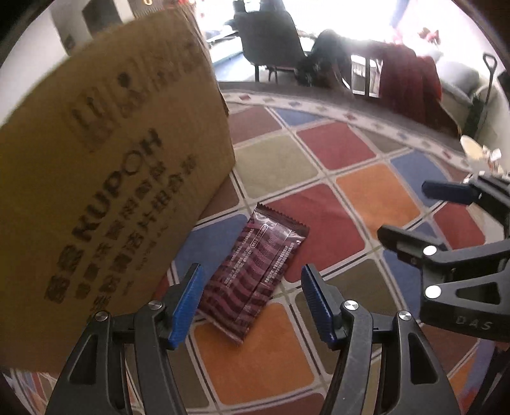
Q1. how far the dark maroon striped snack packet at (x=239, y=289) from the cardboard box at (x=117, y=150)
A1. About 10.8cm.

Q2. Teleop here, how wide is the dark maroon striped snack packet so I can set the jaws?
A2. About 4.0cm.

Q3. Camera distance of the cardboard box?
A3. About 6.9cm.

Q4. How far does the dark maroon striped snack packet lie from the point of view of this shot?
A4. About 12.3cm.

